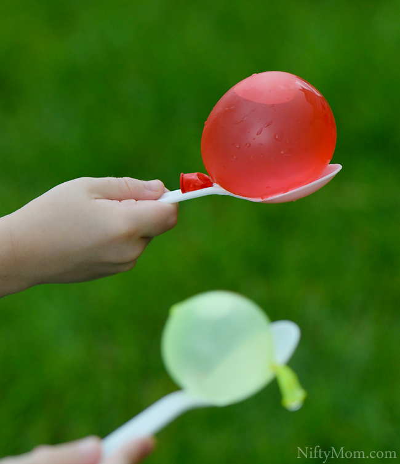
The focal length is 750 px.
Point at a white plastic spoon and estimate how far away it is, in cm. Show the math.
Pixel: (213, 360)
Edge pixels: (104, 447), (289, 321)
Apparent size = sqrt((289 - 104)^2 + (447 - 321)^2) = 224 px
Physical size ≈ 11.1 cm
Depth = focal length * physical size / apparent size = 750 * 11.1 / 224 = 37.2 cm
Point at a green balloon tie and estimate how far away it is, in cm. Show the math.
Pixel: (290, 388)
Edge pixels: (280, 365), (298, 408)
Apparent size = sqrt((298 - 280)^2 + (408 - 365)^2) = 47 px
Physical size ≈ 2.2 cm
Depth = focal length * physical size / apparent size = 750 * 2.2 / 47 = 35.1 cm
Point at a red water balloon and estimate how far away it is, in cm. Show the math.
Pixel: (269, 135)
Edge pixels: (206, 167), (328, 104)
Apparent size = sqrt((328 - 206)^2 + (167 - 104)^2) = 137 px
Physical size ≈ 7.0 cm
Depth = focal length * physical size / apparent size = 750 * 7.0 / 137 = 38.3 cm
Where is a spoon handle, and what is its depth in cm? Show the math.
Pixel: (152, 420)
Edge pixels: (103, 447), (194, 396)
Apparent size = sqrt((194 - 103)^2 + (447 - 396)^2) = 104 px
Physical size ≈ 4.8 cm
Depth = focal length * physical size / apparent size = 750 * 4.8 / 104 = 34.6 cm
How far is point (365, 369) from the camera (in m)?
0.541
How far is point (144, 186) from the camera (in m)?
0.422
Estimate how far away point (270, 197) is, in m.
0.398
